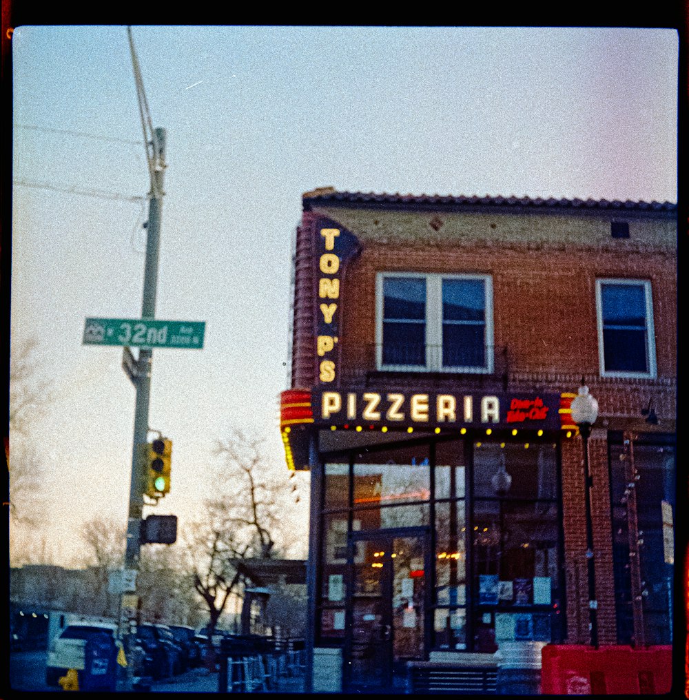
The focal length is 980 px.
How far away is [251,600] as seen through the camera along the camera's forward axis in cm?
2416

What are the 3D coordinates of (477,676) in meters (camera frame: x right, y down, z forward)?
(1.88, 4.61, 13.88)

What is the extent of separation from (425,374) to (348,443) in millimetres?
1669

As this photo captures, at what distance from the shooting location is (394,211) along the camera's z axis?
54.2 ft

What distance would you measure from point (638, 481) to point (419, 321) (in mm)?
4336

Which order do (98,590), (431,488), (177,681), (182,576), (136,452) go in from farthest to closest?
(182,576) > (98,590) > (177,681) > (431,488) > (136,452)

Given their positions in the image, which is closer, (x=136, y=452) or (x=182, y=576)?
(x=136, y=452)

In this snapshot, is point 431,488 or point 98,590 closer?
point 431,488

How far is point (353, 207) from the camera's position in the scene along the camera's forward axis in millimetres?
16547

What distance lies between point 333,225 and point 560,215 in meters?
3.86

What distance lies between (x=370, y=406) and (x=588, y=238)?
5.00m

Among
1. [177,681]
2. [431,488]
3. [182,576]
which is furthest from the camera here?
[182,576]

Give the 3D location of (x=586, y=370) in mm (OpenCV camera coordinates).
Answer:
(3988, 335, 16156)

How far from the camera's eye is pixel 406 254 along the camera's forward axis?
16.5m

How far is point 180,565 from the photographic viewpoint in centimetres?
3288

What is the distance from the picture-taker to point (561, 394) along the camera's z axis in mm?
14977

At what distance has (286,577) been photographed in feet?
64.7

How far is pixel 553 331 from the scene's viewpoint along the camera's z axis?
53.3 ft

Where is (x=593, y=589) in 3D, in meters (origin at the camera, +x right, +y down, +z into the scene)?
(3.19, 3.07, 12.56)

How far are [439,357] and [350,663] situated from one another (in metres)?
5.03

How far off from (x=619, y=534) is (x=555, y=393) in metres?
2.50

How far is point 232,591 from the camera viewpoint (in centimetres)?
3175

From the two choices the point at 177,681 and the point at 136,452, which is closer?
the point at 136,452
